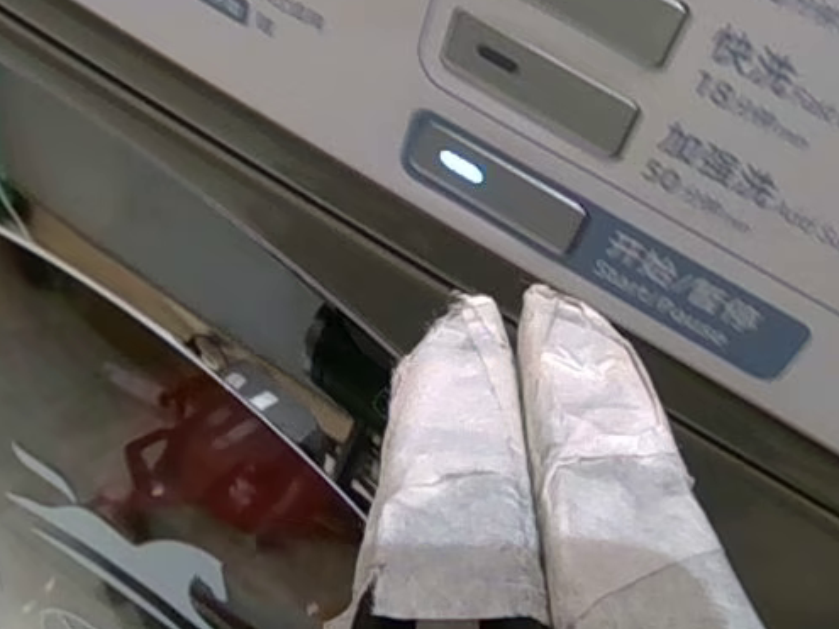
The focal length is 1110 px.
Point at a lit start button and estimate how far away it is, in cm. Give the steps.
Location: (505, 180)
Edge pixels: (411, 141), (577, 236)
Size in the image = √((577 − 411)² + (236 − 141)²) = 191 px
True size ≈ 3.1 cm
Distance from the camera = focal length × true size ÷ size in the image = 1110 × 3.1 ÷ 191 = 18.0 cm
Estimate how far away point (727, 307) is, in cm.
16.7
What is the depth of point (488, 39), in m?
0.156
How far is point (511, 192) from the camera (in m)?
0.174
